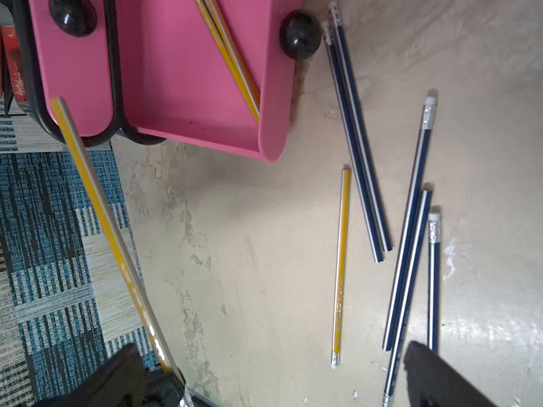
Operator: Closer to the jaws, the black knob at <73, 12> or is it the yellow pencil at <347, 171>?
Robot: Looks like the yellow pencil.
